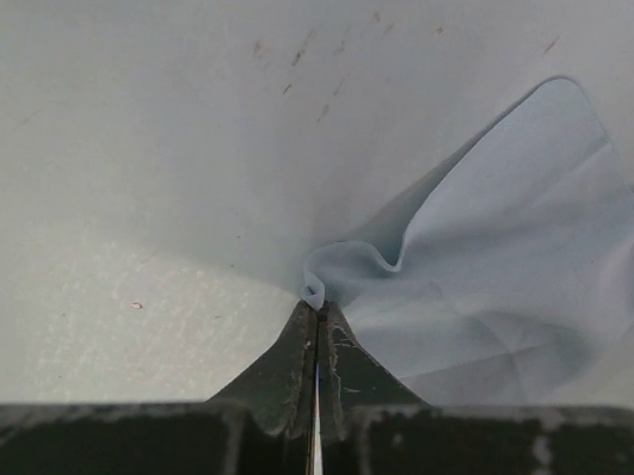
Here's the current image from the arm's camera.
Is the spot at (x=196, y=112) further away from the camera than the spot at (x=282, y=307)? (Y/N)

N

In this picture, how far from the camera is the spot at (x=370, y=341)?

about 16.4cm

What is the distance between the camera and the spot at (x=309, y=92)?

about 12.7cm

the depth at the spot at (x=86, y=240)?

about 13.3cm

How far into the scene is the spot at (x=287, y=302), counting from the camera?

about 15.7cm

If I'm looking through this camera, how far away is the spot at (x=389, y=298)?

about 15.5cm

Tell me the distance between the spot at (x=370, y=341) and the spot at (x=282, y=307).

about 3.1cm

